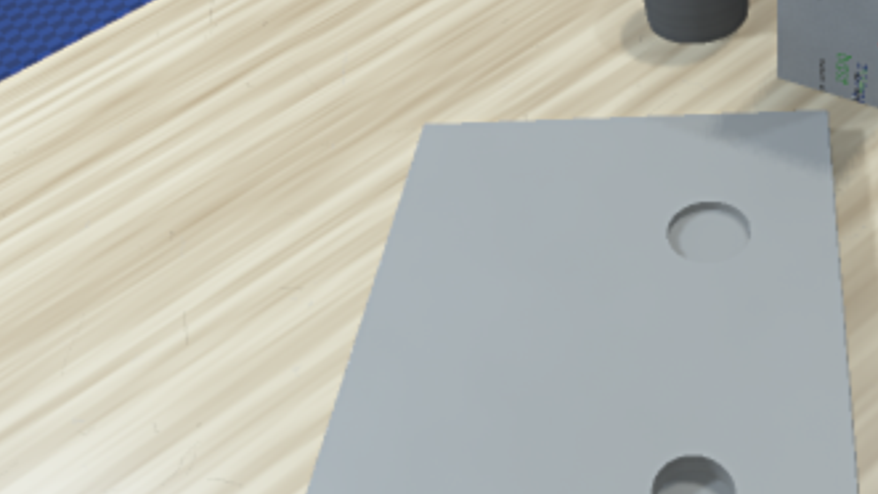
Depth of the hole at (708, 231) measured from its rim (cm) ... 0.3 cm
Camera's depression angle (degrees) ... 46 degrees
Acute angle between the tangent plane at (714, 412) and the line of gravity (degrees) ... 90 degrees
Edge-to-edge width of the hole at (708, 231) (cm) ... 2.3 cm
